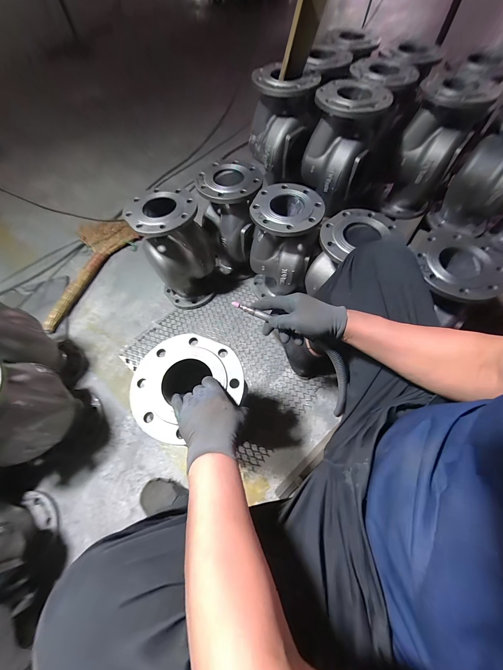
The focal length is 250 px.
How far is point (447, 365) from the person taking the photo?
0.348 meters

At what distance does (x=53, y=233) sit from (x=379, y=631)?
1852 millimetres

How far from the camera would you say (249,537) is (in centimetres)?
24.2

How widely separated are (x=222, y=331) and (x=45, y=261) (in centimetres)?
90.2

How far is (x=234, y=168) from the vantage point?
2.684 feet

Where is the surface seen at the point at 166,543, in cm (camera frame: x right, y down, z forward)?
(-9.6, 23.7, 28.0)

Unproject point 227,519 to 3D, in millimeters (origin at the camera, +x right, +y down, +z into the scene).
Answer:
(-24, 188, 252)

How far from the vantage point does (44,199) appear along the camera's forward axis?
1.240 meters

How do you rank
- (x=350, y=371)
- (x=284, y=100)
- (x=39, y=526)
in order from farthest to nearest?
(x=284, y=100), (x=39, y=526), (x=350, y=371)

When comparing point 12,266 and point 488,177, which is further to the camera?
point 12,266

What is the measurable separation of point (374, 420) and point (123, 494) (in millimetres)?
732

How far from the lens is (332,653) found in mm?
251

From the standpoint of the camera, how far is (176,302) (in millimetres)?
1014

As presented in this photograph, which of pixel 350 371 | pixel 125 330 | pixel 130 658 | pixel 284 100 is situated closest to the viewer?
pixel 130 658

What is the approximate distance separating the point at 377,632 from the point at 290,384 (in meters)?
0.622

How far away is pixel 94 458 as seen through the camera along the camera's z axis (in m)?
0.751

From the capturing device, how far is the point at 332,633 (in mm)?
265

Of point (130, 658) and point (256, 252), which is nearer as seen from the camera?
point (130, 658)

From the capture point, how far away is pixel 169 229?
0.686 m

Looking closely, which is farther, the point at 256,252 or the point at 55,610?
the point at 256,252

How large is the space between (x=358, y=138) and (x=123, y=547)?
111.1 centimetres

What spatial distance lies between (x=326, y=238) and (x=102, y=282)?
0.964m

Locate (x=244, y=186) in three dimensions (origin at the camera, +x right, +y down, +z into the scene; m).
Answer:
(-0.022, -0.461, 0.765)
